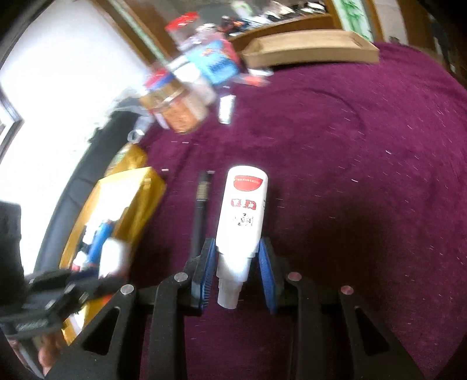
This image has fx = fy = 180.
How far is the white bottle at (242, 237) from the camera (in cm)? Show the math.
True size ≈ 2.7 cm
Endpoints: (217, 233), (259, 241)
Apparent size = √((259 - 217)² + (241 - 233)²) = 43 px
Distance from the camera = focal length · true size / apparent size = 180 · 2.7 / 43 = 11.3 cm
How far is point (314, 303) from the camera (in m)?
0.06
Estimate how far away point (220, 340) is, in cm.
10.8
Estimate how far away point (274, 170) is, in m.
0.18
